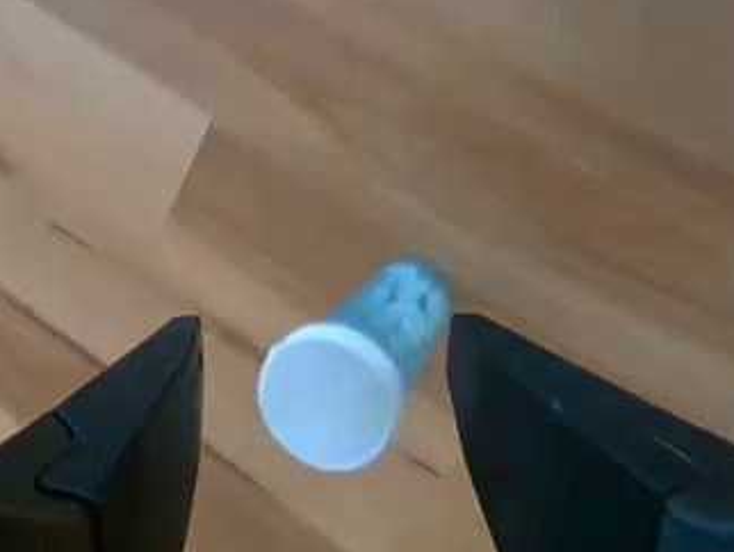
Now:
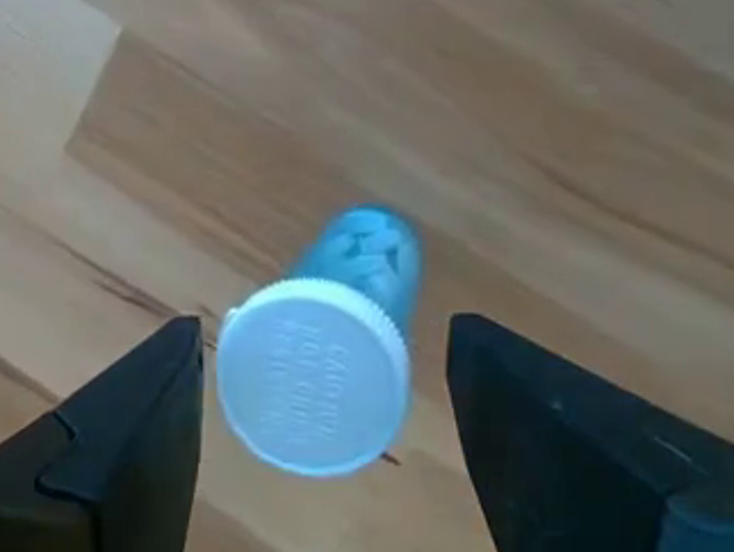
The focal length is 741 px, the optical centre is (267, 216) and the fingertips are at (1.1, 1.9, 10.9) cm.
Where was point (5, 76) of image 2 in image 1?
[125, 157]
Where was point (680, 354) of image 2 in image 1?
[676, 390]
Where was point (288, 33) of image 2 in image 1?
[343, 125]
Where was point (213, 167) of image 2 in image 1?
[284, 229]
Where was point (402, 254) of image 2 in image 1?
[431, 300]
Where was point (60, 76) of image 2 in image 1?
[166, 157]
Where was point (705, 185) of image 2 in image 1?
[691, 247]
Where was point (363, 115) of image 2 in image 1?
[403, 189]
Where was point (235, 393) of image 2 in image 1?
[273, 405]
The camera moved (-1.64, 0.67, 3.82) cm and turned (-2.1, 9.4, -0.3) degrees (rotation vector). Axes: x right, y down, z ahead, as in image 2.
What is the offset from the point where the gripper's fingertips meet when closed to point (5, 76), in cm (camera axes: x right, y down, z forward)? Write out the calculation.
Same point in image 1: (125, 157)
Lens distortion: small
Without the rotation = (125, 157) rotated by (2.1, -9.4, 0.3) degrees = (-7, 125)
Shift in y = 125 - 76 = 49 px
Pixels from centre = 125 - 216 = -91 px
Depth = (focal length * move down - pixels from centre * move ahead) / shift = (741 * 0.67 - (-91) * 3.82) / 49 = (496.47 - (-347.62)) / 49 = 844.09 / 49 = 17.2 cm
Right of the camera = (x - centre x) * depth / focal length = (5 - 267) * 17.2 / 741 = -6.1 cm
Down from the camera = (y - centre y) * depth / focal length = (76 - 216) * 17.2 / 741 = -3.2 cm
From the fingertips = (right, down, depth) - fingertips = (-6.1, -3.2, 17.2) - (1.1, 1.9, 10.9) = (-7.2, -5.1, 6.3) cm
Between the fingers? no
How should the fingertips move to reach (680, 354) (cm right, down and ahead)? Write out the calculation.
Same point in image 1: (676, 390)
Lens distortion: small
Without the rotation = (676, 390) rotated by (2.1, -9.4, 0.3) degrees = (526, 352)
Shift in x = 526 - 680 = -154 px
Pixels from centre = 526 - 267 = 259 px
Depth = (focal length * move right - pixels from centre * move ahead) / shift = (741 * (-1.64) - 259 * 3.82) / (-154) = (-1215.24 - 989.38) / (-154) = -2204.62 / (-154) = 14.3 cm
Right of the camera = (x - centre x) * depth / focal length = (680 - 267) * 14.3 / 741 = 8.0 cm
Down from the camera = (y - centre y) * depth / focal length = (354 - 216) * 14.3 / 741 = 2.7 cm
From the fingertips = (right, down, depth) - fingertips = (8.0, 2.7, 14.3) - (1.1, 1.9, 10.9) = (6.9, 0.8, 3.4) cm
Between the fingers? no
